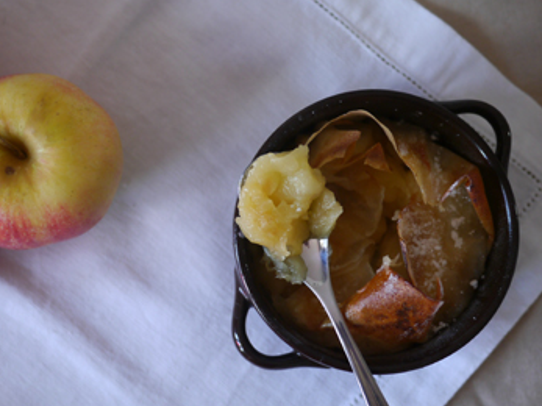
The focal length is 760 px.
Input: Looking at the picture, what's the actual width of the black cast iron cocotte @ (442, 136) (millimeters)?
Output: ~108mm
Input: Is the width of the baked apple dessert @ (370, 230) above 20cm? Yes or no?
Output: no
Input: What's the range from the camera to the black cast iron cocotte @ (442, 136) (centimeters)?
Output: ~30.2cm
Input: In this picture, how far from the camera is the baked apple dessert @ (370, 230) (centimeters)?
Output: ~30.0cm
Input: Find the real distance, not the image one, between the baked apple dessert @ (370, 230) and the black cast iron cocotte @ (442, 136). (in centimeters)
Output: ~4.7cm
